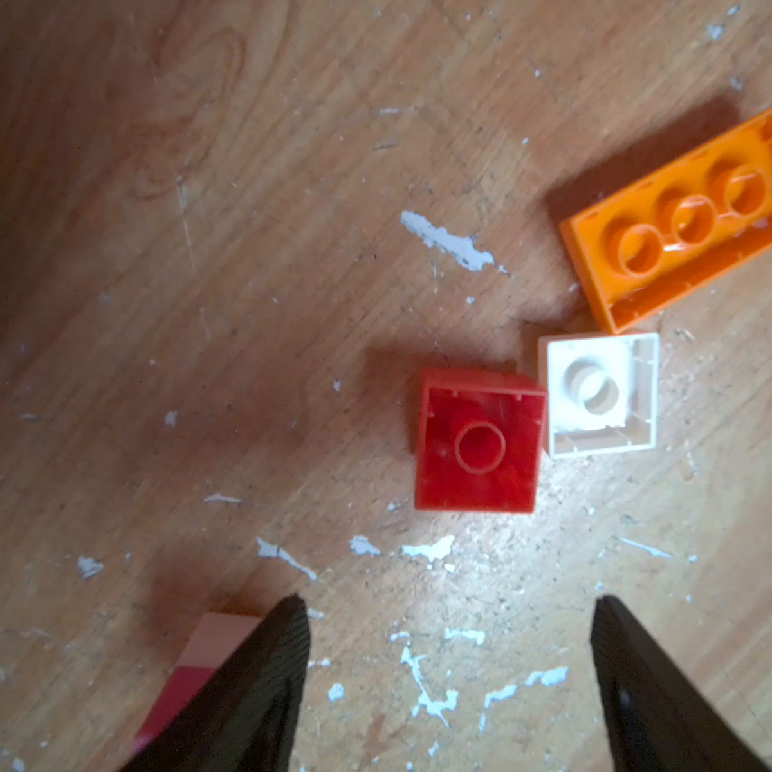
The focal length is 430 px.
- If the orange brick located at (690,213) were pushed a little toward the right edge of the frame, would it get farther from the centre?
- Yes
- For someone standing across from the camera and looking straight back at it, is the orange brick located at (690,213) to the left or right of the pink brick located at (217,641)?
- Left
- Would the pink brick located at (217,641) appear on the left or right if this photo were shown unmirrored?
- Left
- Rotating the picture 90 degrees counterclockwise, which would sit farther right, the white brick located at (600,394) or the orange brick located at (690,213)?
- The white brick
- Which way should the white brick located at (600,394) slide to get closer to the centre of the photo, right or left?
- Left
